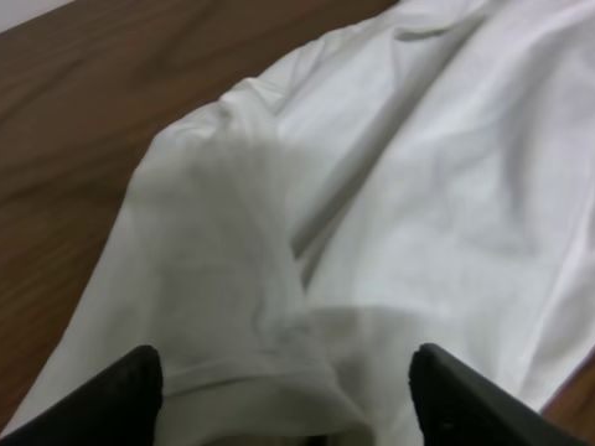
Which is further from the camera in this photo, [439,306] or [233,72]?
[233,72]

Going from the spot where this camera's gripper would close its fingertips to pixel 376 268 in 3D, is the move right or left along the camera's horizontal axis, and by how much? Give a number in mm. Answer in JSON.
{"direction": "right", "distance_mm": 27}

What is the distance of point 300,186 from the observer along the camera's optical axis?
0.17m

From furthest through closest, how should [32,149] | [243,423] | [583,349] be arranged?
[32,149] > [583,349] > [243,423]

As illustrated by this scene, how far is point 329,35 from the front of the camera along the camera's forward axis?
22.6cm

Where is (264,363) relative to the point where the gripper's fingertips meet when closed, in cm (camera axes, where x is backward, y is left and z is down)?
(-2.7, 0.7, 0.9)

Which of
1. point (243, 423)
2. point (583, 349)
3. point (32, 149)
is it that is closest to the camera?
point (243, 423)

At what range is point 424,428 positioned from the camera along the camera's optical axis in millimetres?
88

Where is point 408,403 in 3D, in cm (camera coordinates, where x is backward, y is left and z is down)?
(-11.3, -3.1, 5.1)

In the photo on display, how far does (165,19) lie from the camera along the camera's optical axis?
25.3 centimetres

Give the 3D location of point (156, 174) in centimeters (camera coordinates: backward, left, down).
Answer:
(-17.4, 6.1, -2.1)

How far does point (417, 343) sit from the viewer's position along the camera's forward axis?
0.12m

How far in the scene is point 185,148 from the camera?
17.5cm

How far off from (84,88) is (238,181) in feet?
0.43

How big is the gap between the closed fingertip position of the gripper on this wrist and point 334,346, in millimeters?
29

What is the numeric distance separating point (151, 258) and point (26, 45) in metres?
0.19

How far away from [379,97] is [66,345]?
0.17 meters

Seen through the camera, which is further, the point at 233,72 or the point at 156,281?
the point at 233,72

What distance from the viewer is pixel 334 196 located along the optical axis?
0.540ft

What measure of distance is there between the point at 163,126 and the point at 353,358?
5.85 inches

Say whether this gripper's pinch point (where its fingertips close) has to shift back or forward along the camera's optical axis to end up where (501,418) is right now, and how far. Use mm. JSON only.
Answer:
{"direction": "back", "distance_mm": 34}

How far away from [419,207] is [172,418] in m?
0.10

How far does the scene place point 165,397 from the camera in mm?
126

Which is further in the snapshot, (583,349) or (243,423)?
(583,349)

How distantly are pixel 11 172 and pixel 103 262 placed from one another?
78 mm

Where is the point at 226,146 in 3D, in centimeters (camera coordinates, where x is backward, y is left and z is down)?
(-16.6, 3.0, -3.2)

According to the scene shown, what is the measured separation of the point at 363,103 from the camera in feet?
0.60
